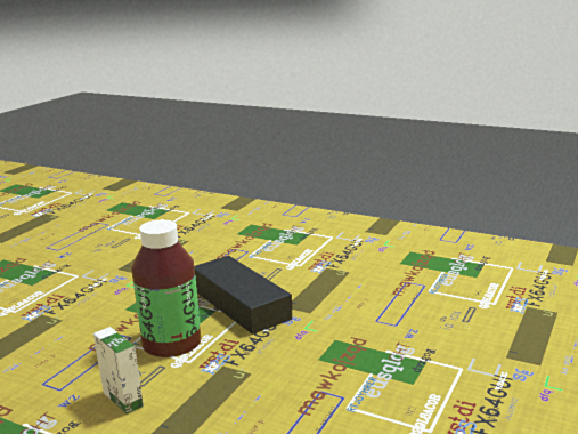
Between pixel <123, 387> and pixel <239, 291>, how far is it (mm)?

164 mm

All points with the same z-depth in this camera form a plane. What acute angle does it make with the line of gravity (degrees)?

21°

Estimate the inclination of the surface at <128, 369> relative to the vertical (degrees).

0°

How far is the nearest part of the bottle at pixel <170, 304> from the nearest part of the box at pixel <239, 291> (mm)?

36 mm

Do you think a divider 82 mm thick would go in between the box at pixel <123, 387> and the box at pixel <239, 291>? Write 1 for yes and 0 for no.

1

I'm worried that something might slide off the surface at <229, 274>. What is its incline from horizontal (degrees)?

0°

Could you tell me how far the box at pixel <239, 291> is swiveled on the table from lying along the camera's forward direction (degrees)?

35°

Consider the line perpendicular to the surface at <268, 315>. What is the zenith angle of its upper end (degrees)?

90°

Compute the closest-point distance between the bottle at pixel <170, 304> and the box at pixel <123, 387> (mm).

48 mm

